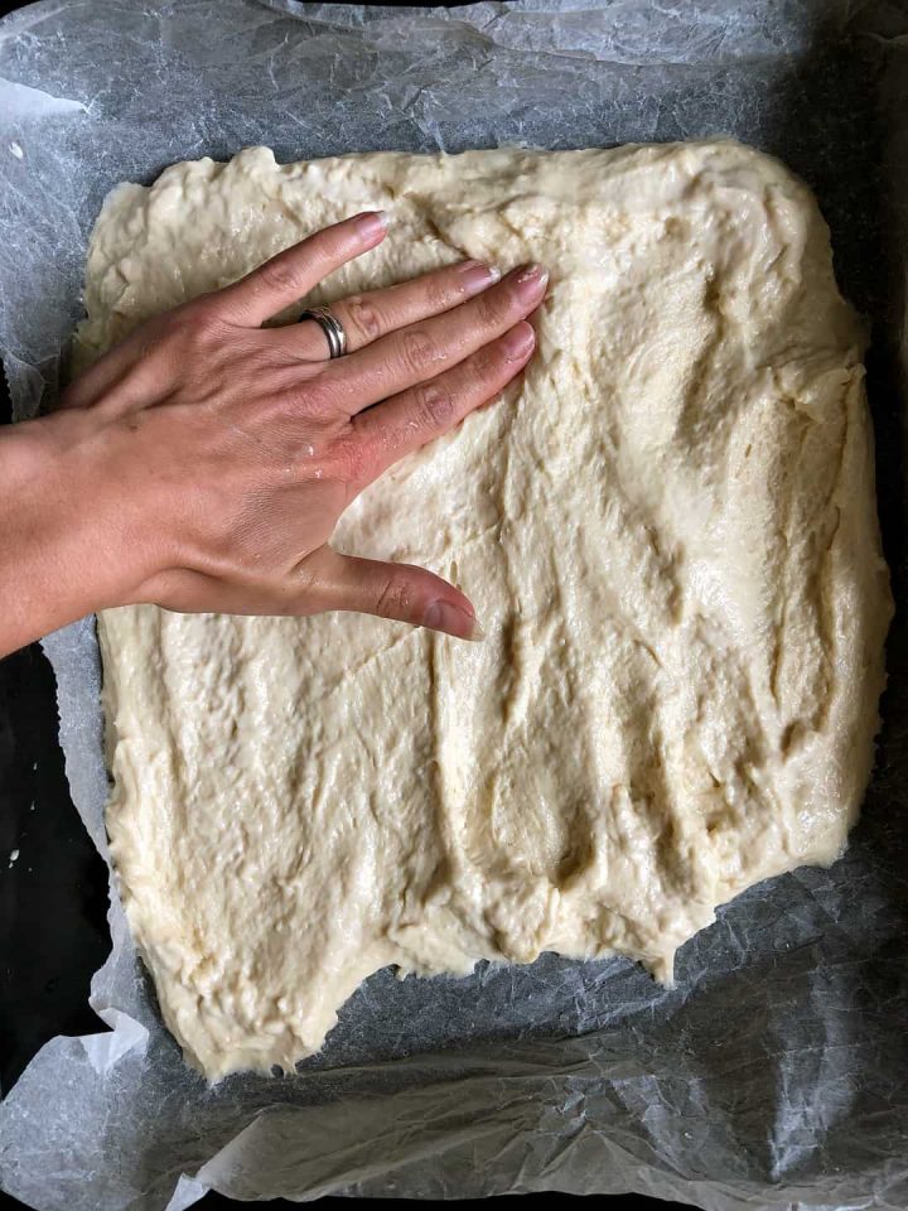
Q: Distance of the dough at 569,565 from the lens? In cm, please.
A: About 50.6 cm from the camera.
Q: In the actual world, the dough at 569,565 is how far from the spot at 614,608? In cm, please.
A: About 2.2 cm.
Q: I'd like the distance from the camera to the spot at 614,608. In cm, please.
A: Somewhere near 50.3 cm.
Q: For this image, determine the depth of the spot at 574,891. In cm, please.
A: Close to 50.0 cm.
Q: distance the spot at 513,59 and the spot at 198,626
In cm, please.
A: Around 23.4 cm.
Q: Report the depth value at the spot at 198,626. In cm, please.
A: Its depth is about 53.1 cm.
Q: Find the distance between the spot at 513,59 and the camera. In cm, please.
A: The spot at 513,59 sits about 52.5 cm away.
